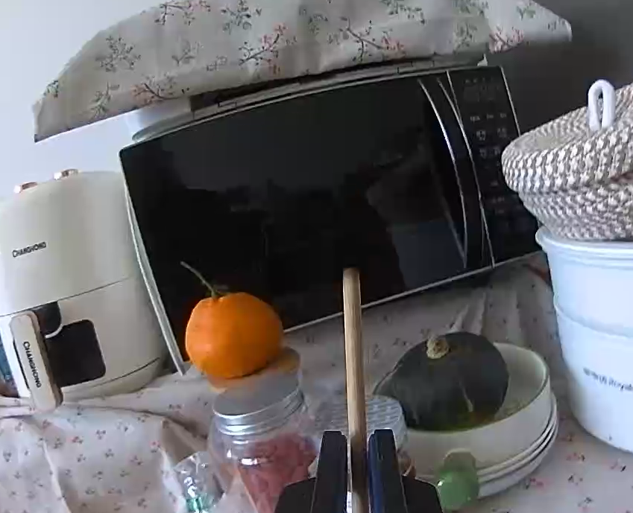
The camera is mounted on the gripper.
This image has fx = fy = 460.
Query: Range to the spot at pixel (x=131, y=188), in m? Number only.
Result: 0.457
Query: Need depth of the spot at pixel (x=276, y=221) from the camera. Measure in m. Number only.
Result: 0.491
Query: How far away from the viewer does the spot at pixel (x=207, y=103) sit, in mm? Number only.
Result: 474
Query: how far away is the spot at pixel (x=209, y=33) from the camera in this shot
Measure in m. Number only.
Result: 0.434
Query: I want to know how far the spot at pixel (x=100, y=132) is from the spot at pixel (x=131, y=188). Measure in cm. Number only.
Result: 39.5
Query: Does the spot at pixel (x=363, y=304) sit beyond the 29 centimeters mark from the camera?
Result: yes
